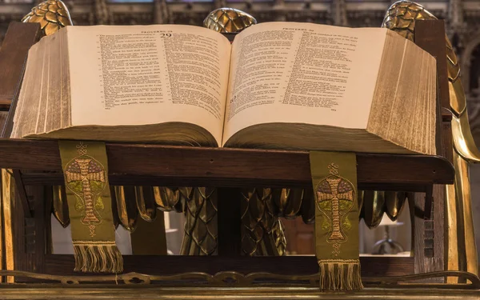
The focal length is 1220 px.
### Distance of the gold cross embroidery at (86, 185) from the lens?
1.69 m

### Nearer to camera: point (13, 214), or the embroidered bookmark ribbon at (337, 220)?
The embroidered bookmark ribbon at (337, 220)

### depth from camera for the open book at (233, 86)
1.80 m

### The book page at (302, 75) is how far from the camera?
1.74 m

